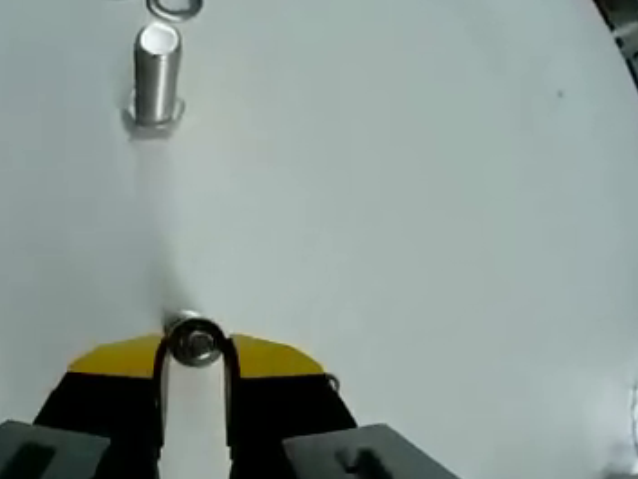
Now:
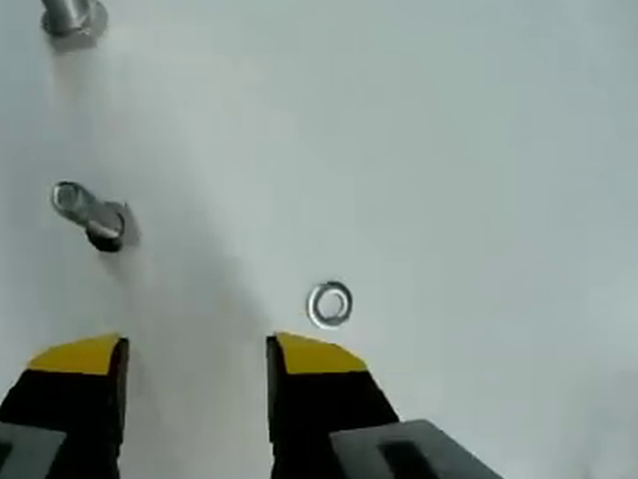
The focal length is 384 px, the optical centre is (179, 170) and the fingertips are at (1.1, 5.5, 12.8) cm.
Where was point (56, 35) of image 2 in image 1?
[138, 123]
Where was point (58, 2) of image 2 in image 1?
[151, 101]
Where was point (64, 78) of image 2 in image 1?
[137, 165]
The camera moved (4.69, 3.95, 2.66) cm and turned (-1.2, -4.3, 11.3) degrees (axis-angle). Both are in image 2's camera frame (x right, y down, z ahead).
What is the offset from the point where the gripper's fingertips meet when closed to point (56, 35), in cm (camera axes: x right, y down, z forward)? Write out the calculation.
Match in image 1: (138, 123)
Lens distortion: too large to triangulate
Estimated depth ≈ 17.4 cm
Right of the camera ≈ -6.0 cm
Down from the camera ≈ -6.7 cm
Offset = (right, down, depth) − fingertips = (-6.0, -6.7, 17.4) − (1.1, 5.5, 12.8) = (-7.1, -12.2, 4.6) cm
Would closing now pinch that exact spot? no
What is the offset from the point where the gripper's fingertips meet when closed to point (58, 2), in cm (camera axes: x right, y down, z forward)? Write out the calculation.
Match in image 1: (151, 101)
Lens distortion: too large to triangulate
Estimated depth ≈ 15.2 cm
Right of the camera ≈ -5.3 cm
Down from the camera ≈ -7.4 cm
Offset = (right, down, depth) − fingertips = (-5.3, -7.4, 15.2) − (1.1, 5.5, 12.8) = (-6.4, -12.9, 2.4) cm
Would closing now pinch that exact spot? no
